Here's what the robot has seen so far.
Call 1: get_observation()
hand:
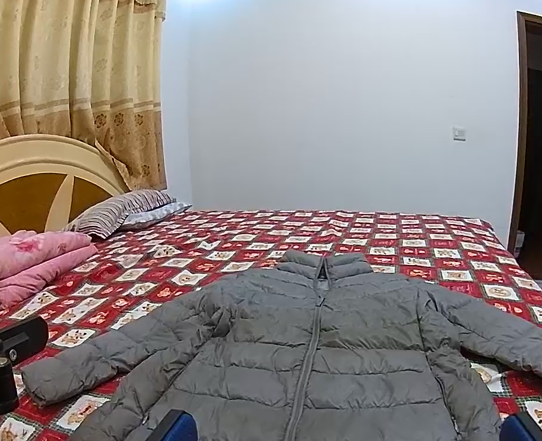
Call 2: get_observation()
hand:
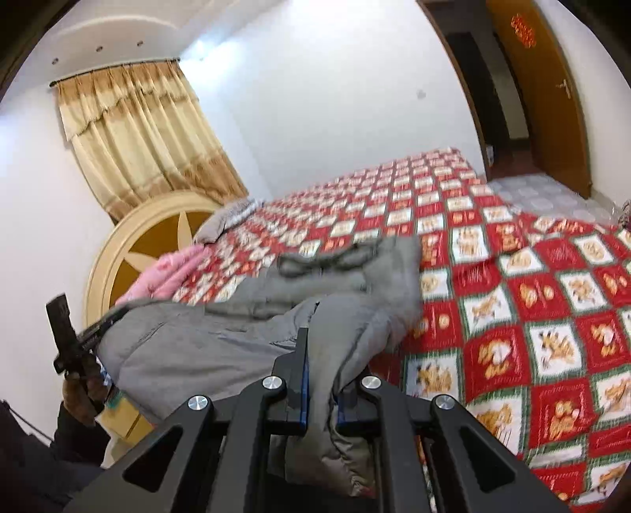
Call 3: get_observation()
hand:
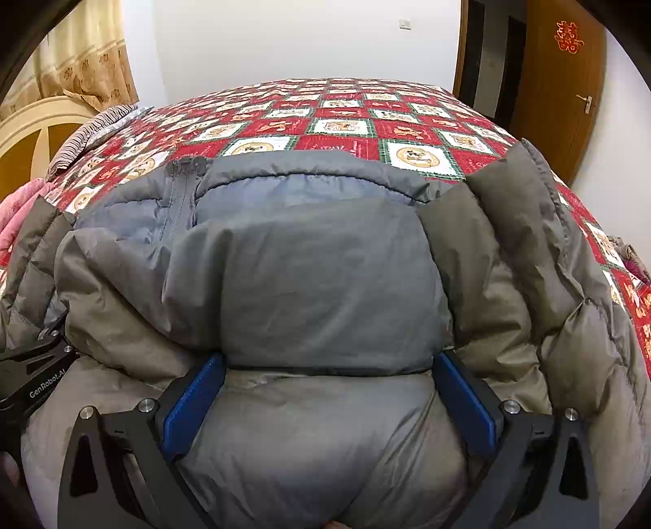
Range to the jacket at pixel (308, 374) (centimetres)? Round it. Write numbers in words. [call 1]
forty-four centimetres
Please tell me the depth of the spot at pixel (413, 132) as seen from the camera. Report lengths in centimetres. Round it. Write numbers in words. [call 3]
thirty-one centimetres
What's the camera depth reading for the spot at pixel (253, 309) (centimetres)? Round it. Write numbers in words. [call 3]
nine centimetres
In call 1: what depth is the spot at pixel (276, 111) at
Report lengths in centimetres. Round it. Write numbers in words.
two hundred sixty-six centimetres
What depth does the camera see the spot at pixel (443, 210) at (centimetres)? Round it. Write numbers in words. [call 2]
sixty-two centimetres
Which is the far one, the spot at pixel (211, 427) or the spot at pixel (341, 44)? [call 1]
the spot at pixel (341, 44)
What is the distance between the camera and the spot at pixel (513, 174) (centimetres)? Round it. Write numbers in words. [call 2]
two hundred centimetres
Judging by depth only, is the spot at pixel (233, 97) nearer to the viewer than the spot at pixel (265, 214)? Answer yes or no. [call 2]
no
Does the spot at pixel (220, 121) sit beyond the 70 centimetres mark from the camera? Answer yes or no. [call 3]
no
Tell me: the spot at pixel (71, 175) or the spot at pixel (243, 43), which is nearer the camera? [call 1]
the spot at pixel (71, 175)
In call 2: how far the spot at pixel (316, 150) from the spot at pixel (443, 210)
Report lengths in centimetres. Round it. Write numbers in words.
two hundred fifteen centimetres
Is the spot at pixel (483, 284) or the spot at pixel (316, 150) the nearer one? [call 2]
the spot at pixel (483, 284)
